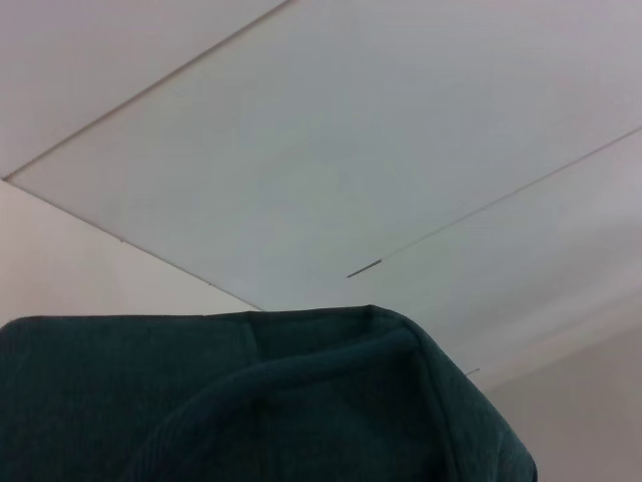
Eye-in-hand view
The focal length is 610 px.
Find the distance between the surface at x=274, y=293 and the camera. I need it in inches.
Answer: 26.2 in
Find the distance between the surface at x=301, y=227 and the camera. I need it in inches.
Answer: 22.0 in
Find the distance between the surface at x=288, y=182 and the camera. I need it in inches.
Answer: 19.3 in
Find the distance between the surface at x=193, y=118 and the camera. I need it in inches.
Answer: 15.6 in
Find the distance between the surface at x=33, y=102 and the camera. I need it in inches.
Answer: 13.6 in
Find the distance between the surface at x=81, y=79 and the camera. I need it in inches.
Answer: 13.5 in
